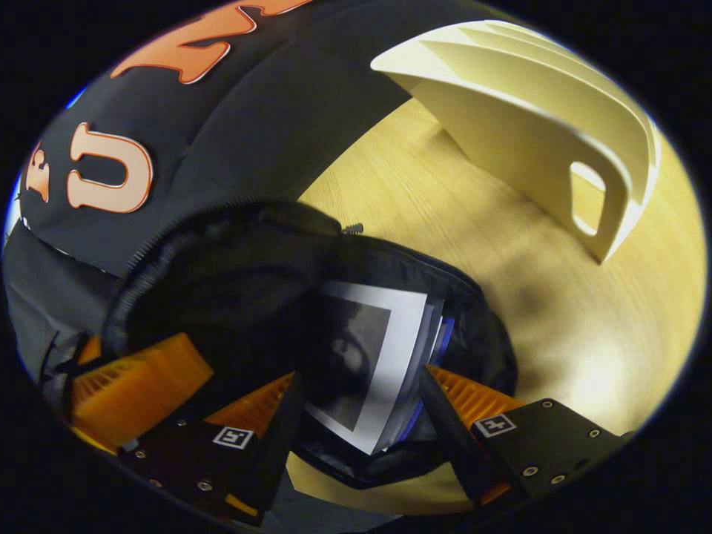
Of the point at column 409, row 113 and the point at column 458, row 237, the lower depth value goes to the point at column 458, row 237.
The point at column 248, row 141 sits 14 inches from the camera.
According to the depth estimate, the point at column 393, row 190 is 13 inches from the camera.
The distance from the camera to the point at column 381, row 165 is 14 inches.
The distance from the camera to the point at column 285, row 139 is 15 inches.
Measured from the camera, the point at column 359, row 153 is 17 inches away.
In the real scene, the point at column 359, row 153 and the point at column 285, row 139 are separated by 6 inches, point to point.
